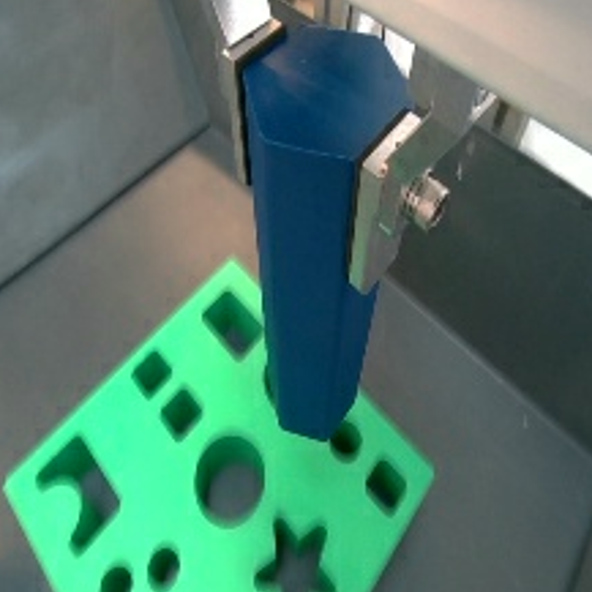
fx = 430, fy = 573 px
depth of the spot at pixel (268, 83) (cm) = 13.4
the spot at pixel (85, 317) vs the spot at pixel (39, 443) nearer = spot at pixel (39, 443)
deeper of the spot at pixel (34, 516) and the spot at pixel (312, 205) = spot at pixel (34, 516)
